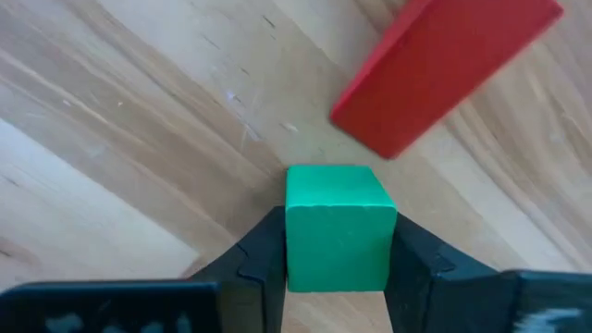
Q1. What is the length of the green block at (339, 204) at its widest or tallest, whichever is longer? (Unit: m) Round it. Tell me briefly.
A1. The overall length of the green block at (339, 204) works out to 0.04 m.

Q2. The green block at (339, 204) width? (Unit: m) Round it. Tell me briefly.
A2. A grasp on the green block at (339, 204) requires a jaw opening of about 0.03 m.

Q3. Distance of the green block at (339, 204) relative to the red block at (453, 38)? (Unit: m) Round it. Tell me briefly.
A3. Straight-line distance, the red block at (453, 38) to the green block at (339, 204): 0.05 m.

